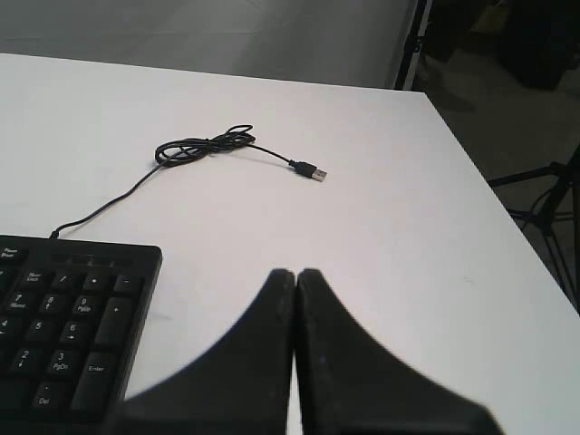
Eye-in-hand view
To grab the keyboard near (63, 317), do I steer left or right?
left
How far to go forward till I'm level with the keyboard near (63, 317)?
125 mm
